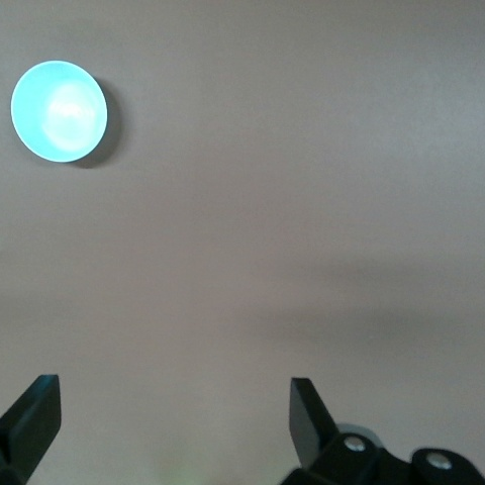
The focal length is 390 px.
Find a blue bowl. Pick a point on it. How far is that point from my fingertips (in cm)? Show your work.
Where the fingertips would meet: at (178, 386), depth ≈ 16.4 cm
Blue bowl: at (59, 110), depth ≈ 51.8 cm
Forward = object depth - fingertip depth = 51.8 - 16.4 = 35.4 cm
Right of the fingertips ≈ -18.3 cm
Down from the fingertips ≈ -23.7 cm
Total distance = √(forward² + right² + down²) = √(35.4² + (-18.3)² + (-23.7)²) = 46.4 cm
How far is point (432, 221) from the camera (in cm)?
54.0
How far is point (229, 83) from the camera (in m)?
0.511
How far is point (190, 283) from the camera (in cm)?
56.6
